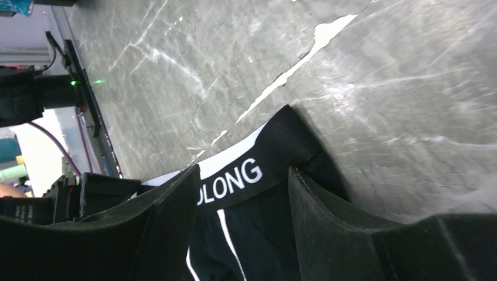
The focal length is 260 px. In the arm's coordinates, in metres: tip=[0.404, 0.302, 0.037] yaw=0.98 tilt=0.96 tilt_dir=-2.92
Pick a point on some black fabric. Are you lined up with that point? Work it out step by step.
Black fabric: pixel (287, 146)
Going straight down, the gripper lands at: (265, 163)
Gap right in the picture ≈ 0.017 m
Gap up in the picture ≈ 0.015 m
Picture right, in the arm's axes = (cos(yaw), sin(yaw)) = (cos(0.98), sin(0.98)) = (0.557, 0.830)
Picture up, in the arm's axes = (-sin(yaw), cos(yaw)) = (-0.830, 0.557)
Move = gap right × picture right + gap up × picture up = 0.017 × (0.557, 0.830) + 0.015 × (-0.830, 0.557) = (-0.003, 0.022) m
New position = tip + move = (0.404, 0.302) + (-0.003, 0.022) = (0.401, 0.324) m
Distance to move = √((-0.003)² + 0.022²) = 0.022 m
Lined up (within 0.02 m)? 0.022 ≥ 0.02, so no
